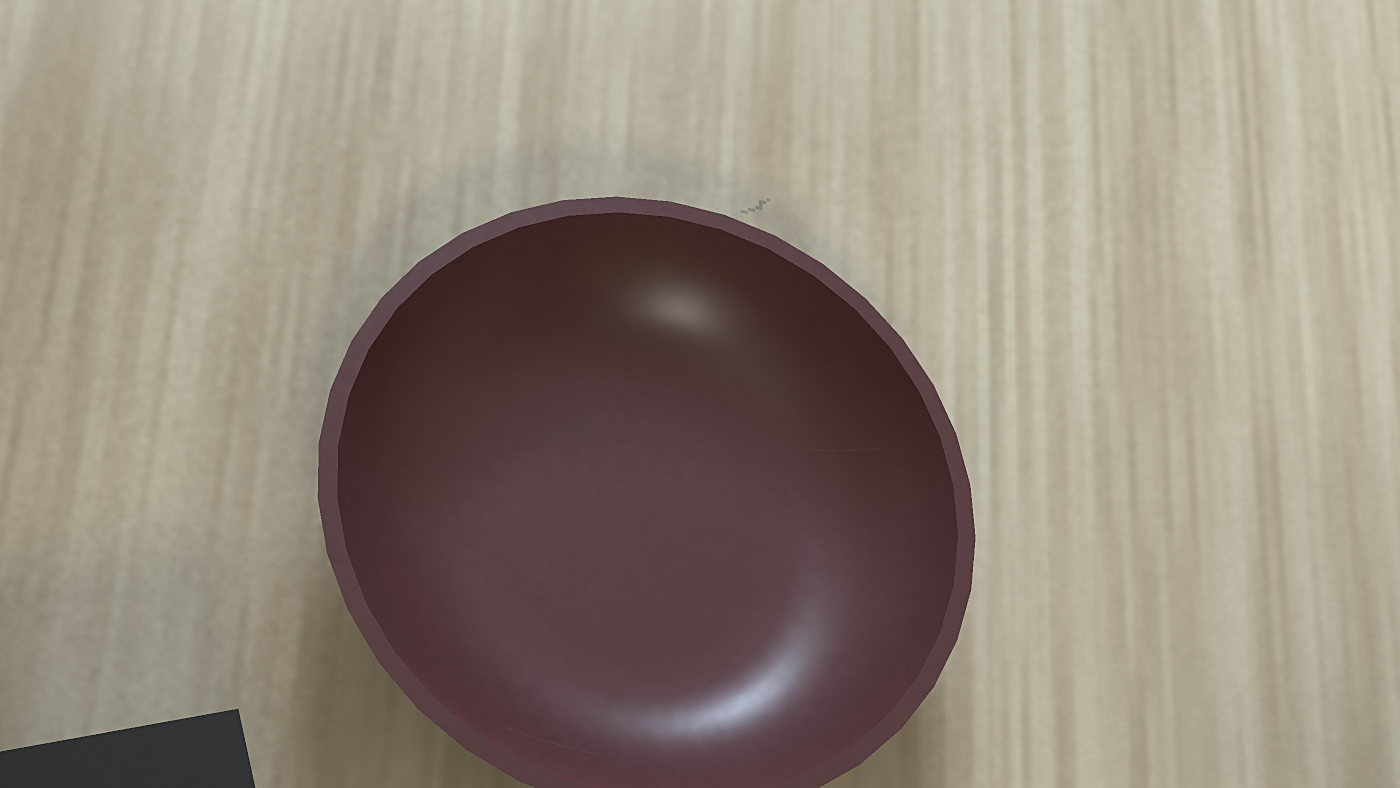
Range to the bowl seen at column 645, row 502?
0.435 m

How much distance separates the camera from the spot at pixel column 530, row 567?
0.425 m

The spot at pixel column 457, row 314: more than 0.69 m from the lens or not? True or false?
false

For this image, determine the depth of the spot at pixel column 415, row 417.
0.426 m

